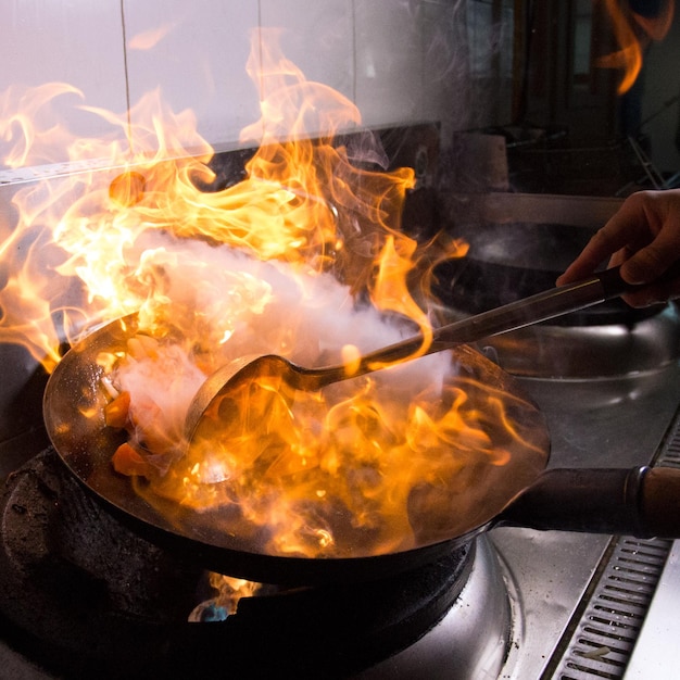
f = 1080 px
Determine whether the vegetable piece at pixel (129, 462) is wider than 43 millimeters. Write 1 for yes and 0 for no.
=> 0
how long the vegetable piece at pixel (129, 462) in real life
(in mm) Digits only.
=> 29
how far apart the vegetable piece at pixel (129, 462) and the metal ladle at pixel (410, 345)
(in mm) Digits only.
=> 212
